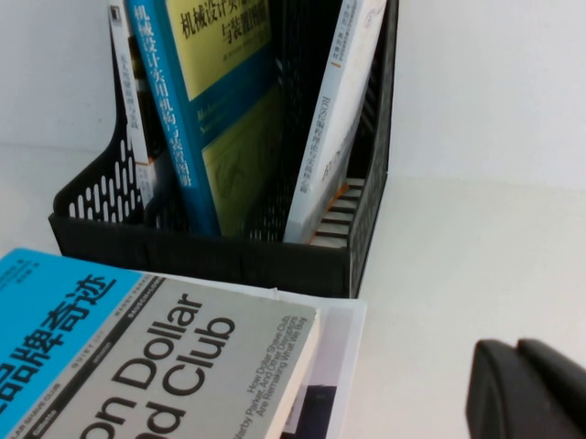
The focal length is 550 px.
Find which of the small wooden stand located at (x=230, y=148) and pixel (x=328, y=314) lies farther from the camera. Not in view.
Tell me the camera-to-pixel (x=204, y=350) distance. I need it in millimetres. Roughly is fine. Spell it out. Three hundred twenty-five millimetres.
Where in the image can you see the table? (x=439, y=273)
